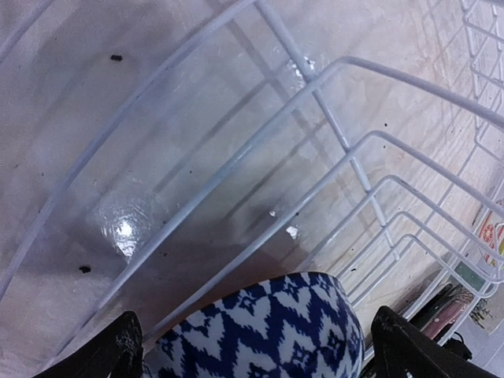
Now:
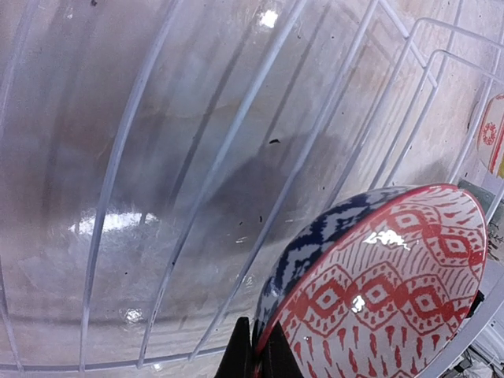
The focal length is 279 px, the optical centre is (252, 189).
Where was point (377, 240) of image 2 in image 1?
hidden
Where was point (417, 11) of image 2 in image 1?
[453, 167]
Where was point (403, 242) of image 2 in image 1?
hidden
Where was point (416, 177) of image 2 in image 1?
[426, 269]
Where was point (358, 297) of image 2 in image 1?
hidden
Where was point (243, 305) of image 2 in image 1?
hidden
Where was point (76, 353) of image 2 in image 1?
out of view
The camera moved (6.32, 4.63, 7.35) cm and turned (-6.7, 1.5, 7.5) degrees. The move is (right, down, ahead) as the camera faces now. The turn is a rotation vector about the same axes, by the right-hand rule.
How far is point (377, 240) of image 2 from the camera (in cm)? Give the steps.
Match in image 1: hidden, so can't triangulate
Depth ≈ 12.6 cm
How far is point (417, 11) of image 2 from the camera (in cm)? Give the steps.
Match in image 1: (453, 167)
Lens distortion: too large to triangulate
Depth ≈ 12.7 cm
